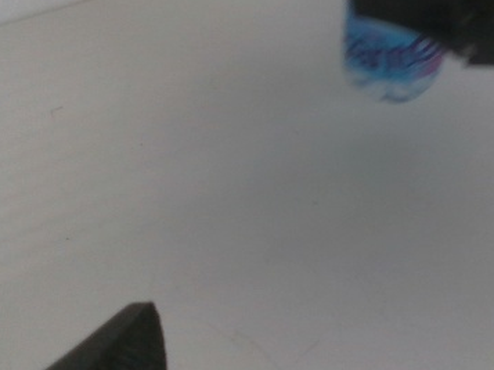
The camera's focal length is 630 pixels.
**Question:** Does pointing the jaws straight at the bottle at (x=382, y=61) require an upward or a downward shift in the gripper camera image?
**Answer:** up

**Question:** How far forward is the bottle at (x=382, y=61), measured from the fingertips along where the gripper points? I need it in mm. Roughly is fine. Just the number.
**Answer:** 236

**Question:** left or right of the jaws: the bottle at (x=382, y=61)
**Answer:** right

